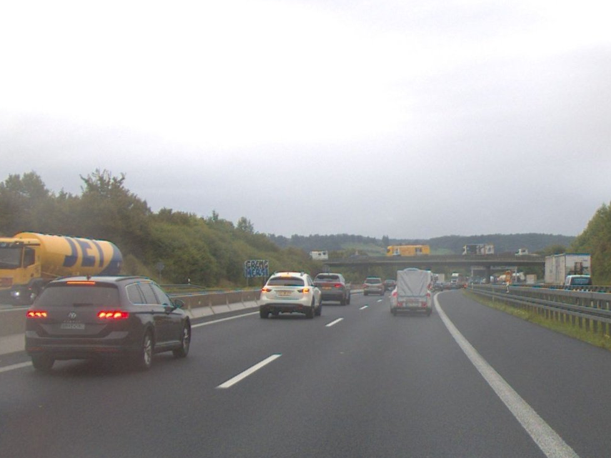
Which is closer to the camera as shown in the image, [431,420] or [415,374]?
[431,420]

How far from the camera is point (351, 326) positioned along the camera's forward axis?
31956mm

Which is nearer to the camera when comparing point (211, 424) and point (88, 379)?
point (211, 424)

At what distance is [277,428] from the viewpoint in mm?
10450

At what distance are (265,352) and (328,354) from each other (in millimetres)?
1494

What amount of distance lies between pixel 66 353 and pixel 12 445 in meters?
5.59

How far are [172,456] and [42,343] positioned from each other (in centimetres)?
683

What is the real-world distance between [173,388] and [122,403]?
1995 mm

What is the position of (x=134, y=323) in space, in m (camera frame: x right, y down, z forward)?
(-2.54, 1.36, 15.57)

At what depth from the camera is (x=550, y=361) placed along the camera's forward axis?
18.5m

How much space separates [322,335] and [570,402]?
14.6 m

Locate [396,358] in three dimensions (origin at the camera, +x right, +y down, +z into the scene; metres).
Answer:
(1.75, 2.39, 19.40)

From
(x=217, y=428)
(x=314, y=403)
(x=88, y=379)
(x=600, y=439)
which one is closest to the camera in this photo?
(x=600, y=439)

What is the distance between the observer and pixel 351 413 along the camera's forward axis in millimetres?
11463

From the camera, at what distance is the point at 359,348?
22167 mm

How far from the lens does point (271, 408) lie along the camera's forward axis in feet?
39.4

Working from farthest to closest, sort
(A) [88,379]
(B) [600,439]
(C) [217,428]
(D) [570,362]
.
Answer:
(D) [570,362] > (A) [88,379] > (C) [217,428] > (B) [600,439]

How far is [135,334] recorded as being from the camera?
1564 cm

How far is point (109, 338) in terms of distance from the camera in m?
15.2

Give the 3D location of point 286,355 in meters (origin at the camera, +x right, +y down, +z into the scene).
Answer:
(-0.37, 2.41, 20.36)

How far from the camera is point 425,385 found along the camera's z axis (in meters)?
14.6

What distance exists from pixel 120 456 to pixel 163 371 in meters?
7.99
